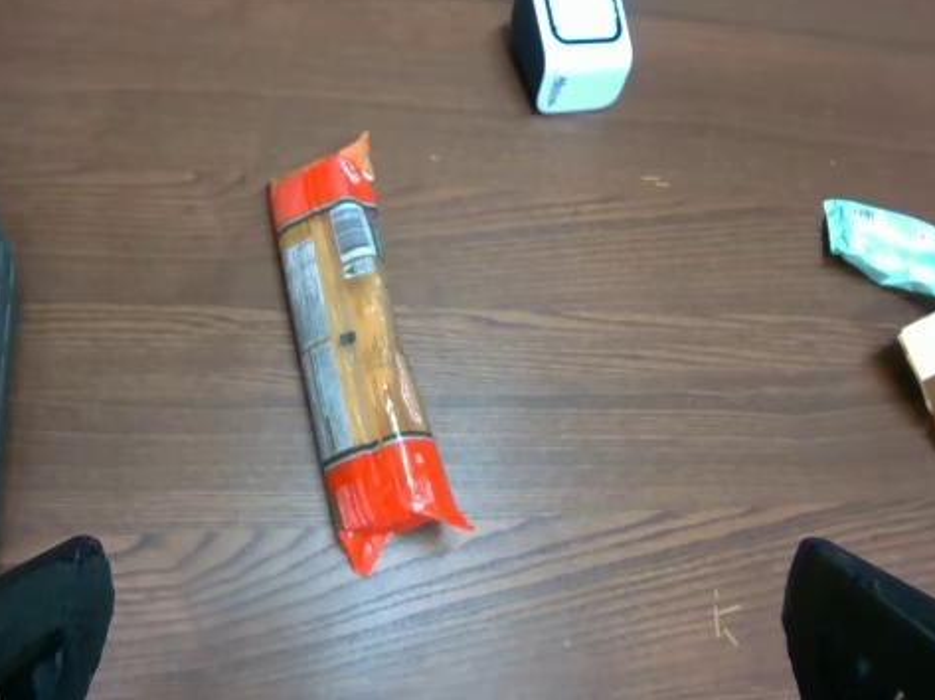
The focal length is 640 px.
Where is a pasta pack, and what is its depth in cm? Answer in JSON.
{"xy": [388, 489], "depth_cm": 39.2}
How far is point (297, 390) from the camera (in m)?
0.457
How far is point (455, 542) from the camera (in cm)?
43.4
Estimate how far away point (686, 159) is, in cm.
62.2
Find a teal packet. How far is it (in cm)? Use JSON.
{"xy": [894, 246], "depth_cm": 58.4}
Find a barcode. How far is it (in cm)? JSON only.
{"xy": [348, 218], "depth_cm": 45.6}
